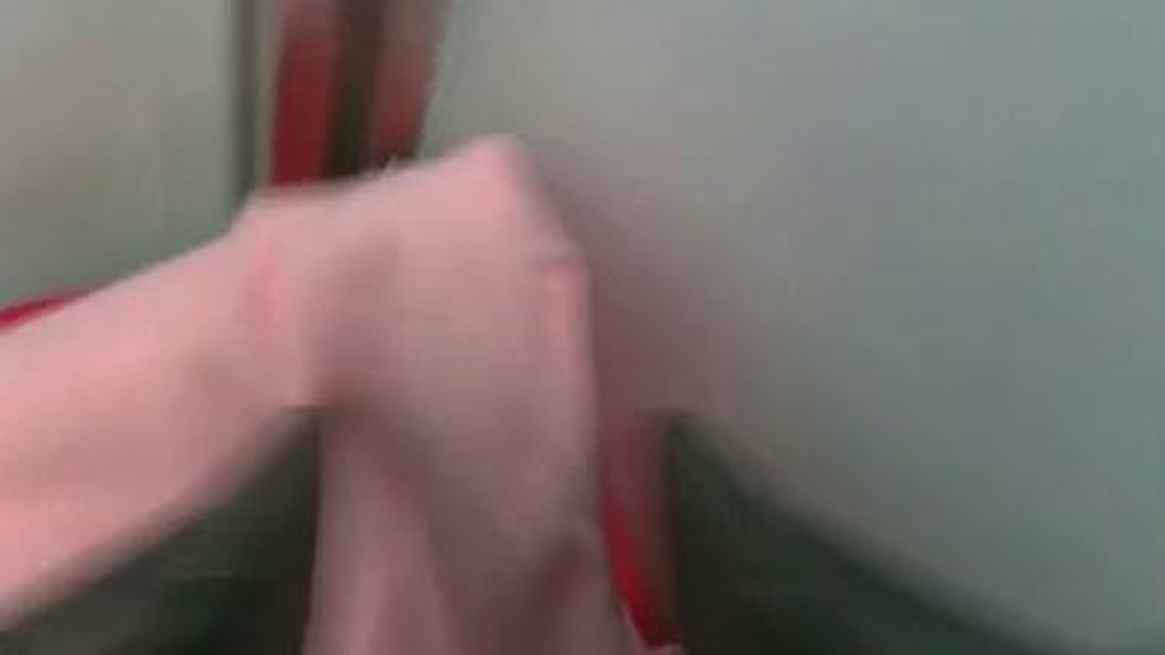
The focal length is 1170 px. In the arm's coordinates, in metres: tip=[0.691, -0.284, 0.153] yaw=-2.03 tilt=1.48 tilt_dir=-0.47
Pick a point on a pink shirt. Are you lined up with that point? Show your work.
Pink shirt: pixel (437, 457)
Spot straight below the gripper: (447, 548)
Error right in the image ≈ -0.003 m
Error up in the image ≈ 0.012 m
Image right, in the arm's axes = (cos(yaw), sin(yaw)) = (cos(-2.03), sin(-2.03)) = (-0.443, -0.896)
Image up, in the arm's axes = (-sin(yaw), cos(yaw)) = (0.896, -0.443)
Move = error right × image right + error up × image up = -0.003 × (-0.443, -0.896) + 0.012 × (0.896, -0.443) = (0.012, -0.003) m
Goal = tip + move = (0.691, -0.284) + (0.012, -0.003) = (0.703, -0.287) m
Distance to move = √(0.012² + (-0.003)²) = 0.012 m
Lined up (within 0.02 m)? 0.012 < 0.02, so yes
